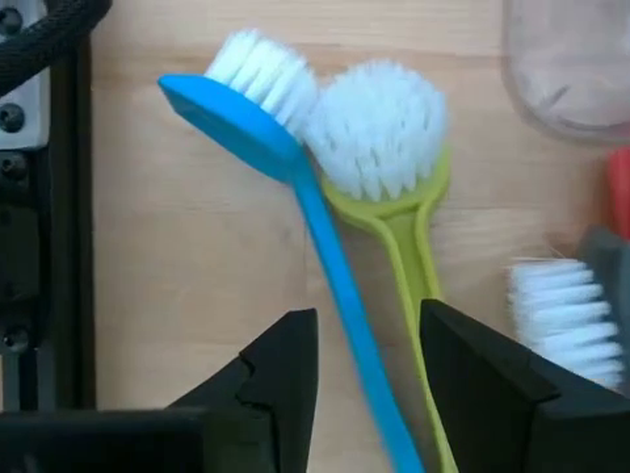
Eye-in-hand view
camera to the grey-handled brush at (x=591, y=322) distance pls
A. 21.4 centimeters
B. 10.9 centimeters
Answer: B
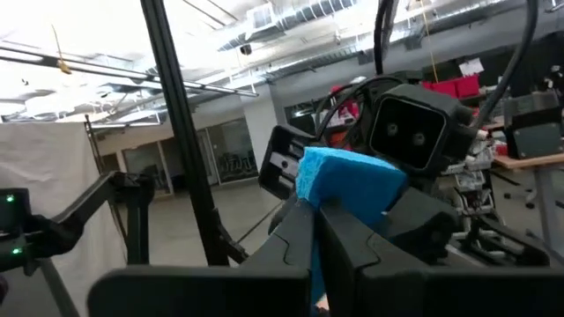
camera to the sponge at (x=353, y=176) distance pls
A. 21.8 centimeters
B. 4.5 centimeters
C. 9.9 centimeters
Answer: C
